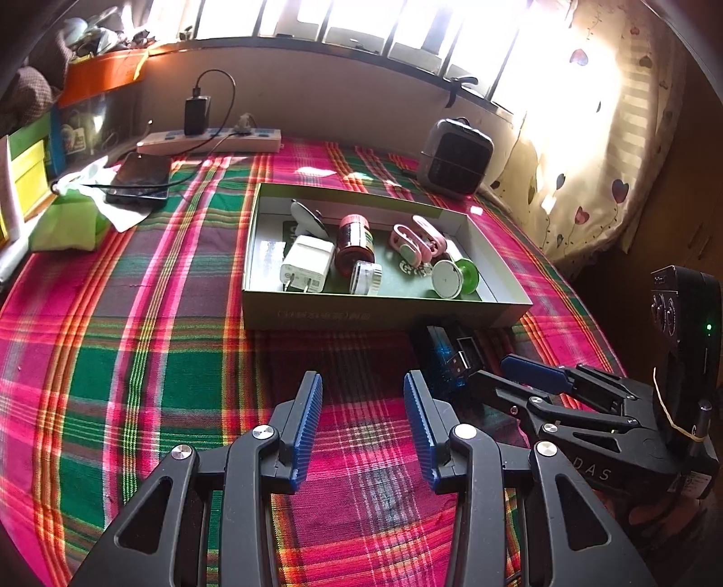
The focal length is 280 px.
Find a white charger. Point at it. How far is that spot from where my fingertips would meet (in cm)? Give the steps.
Where the fingertips would meet: pixel (360, 379), depth ≈ 13.1 cm
White charger: pixel (305, 267), depth ≈ 19.0 cm
Forward = object depth − fingertip depth = 19.0 − 13.1 = 5.9 cm
Right of the fingertips ≈ -3.8 cm
Down from the fingertips ≈ -6.2 cm
Total distance = √(forward² + right² + down²) = √(5.9² + (-3.8)² + (-6.2)²) = 9.4 cm
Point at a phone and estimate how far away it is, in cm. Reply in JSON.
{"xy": [139, 170], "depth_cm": 23.4}
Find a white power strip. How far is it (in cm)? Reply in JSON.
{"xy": [262, 139], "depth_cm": 36.9}
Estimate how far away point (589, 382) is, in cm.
13.8
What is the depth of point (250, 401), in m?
0.139
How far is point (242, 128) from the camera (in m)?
0.370
